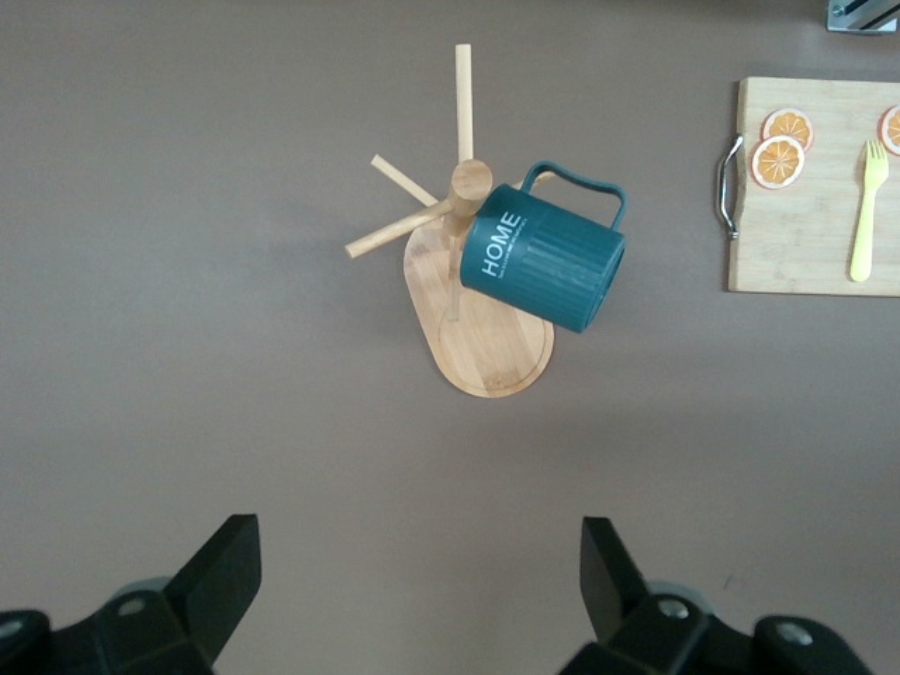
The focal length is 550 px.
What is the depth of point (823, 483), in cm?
65.4
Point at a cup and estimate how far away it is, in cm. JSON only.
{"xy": [536, 256], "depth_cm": 35.7}
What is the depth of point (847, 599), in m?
0.67
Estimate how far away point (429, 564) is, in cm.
63.2
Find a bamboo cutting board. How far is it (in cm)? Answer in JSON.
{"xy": [792, 246], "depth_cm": 61.5}
